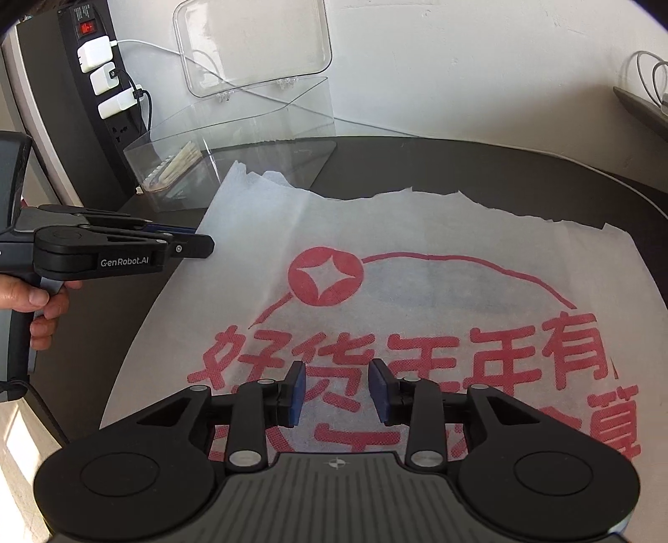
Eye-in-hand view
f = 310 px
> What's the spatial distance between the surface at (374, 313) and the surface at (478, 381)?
7.6 cm
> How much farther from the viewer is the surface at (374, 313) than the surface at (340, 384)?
3.0 cm
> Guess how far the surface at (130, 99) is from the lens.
31.3 cm
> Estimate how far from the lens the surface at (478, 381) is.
15.1 cm
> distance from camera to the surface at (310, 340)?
18.4 cm
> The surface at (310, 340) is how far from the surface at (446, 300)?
9.0 cm
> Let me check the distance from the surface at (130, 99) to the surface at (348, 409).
49.6 cm
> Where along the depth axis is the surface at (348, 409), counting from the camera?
15.2 cm
